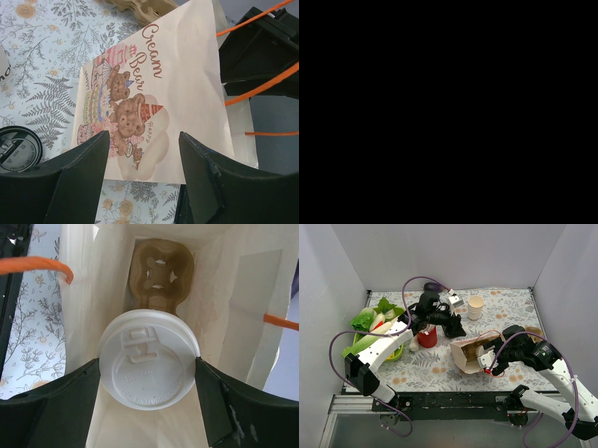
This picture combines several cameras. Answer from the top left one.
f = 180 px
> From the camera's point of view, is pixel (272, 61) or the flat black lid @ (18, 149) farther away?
the flat black lid @ (18, 149)
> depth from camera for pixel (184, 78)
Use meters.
0.183 meters
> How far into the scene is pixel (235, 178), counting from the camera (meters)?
0.058 meters
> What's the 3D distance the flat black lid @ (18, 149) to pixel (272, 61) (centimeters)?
40.6 centimeters
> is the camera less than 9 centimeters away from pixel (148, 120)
no
